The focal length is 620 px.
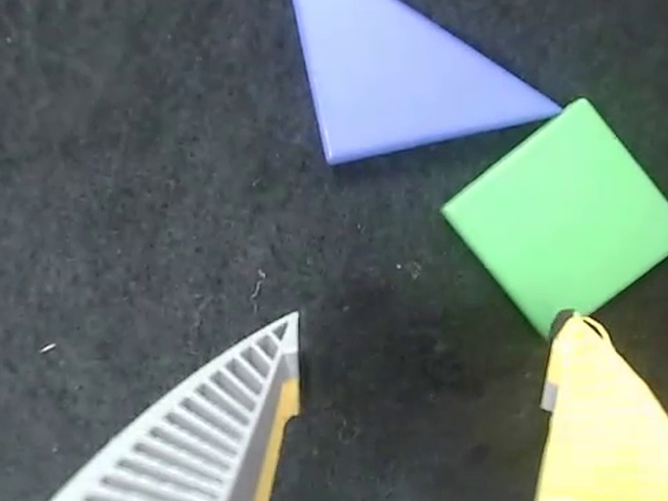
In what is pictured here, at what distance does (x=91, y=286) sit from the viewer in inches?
5.43

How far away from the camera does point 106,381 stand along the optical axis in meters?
0.140

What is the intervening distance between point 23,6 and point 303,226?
0.076m

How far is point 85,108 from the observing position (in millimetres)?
134

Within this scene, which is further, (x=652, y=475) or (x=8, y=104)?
(x=8, y=104)

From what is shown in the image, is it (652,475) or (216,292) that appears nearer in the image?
(652,475)

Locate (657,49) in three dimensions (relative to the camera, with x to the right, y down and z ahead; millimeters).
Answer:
(66, -41, 127)

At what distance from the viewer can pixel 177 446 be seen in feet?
0.304

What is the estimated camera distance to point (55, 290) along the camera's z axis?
0.455 ft

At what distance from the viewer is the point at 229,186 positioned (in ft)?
0.439

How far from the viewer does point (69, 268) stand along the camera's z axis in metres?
0.138

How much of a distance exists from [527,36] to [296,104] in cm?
5.0

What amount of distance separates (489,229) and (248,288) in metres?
0.053

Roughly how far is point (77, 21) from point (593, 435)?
12.6cm

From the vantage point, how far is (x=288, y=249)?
135 mm

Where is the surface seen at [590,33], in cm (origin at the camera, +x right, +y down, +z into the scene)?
(5.3, -4.5, 12.7)
